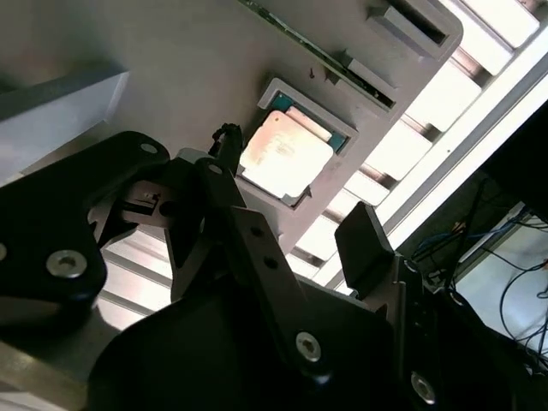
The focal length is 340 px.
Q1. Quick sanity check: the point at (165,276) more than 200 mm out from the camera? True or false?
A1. true

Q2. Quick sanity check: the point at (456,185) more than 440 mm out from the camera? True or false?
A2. false

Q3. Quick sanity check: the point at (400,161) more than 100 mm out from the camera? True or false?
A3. true

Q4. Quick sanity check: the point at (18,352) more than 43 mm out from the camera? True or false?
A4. true

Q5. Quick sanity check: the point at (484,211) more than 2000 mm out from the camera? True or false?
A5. false

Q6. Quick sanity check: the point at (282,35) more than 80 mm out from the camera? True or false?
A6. true

